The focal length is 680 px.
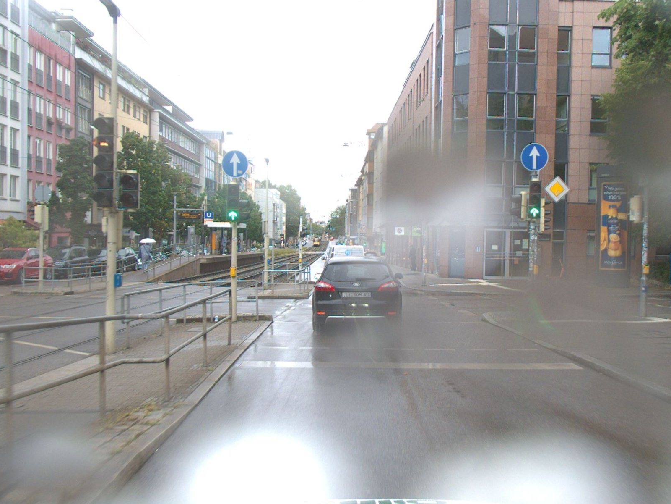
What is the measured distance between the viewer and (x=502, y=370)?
9165mm

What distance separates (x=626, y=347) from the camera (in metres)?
10.5

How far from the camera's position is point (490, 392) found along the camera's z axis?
25.2 feet

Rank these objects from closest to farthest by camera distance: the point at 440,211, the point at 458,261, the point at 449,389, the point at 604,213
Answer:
1. the point at 449,389
2. the point at 604,213
3. the point at 458,261
4. the point at 440,211

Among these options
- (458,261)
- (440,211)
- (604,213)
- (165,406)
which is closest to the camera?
(165,406)

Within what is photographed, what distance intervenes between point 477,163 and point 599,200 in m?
7.92

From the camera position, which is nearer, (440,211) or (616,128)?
(616,128)

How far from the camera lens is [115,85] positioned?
10885 millimetres

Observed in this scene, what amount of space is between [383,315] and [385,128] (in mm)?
66063

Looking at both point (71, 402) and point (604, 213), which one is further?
point (604, 213)

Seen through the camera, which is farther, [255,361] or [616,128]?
[616,128]

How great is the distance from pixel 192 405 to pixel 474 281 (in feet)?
87.0

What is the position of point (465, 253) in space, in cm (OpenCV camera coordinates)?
(676, 10, 3489)

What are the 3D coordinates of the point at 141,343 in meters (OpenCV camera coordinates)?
(-3.46, 1.55, 12.22)

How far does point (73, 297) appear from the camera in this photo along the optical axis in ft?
78.6

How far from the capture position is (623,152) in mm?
28347

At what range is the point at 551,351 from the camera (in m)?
10.8

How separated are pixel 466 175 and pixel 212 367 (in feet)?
118

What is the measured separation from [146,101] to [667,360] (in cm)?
7441

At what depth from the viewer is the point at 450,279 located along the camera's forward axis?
33.8 m

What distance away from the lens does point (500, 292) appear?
25339 millimetres

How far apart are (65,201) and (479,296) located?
106 ft

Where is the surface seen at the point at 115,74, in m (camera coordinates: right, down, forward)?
(-3.48, -2.68, 10.86)
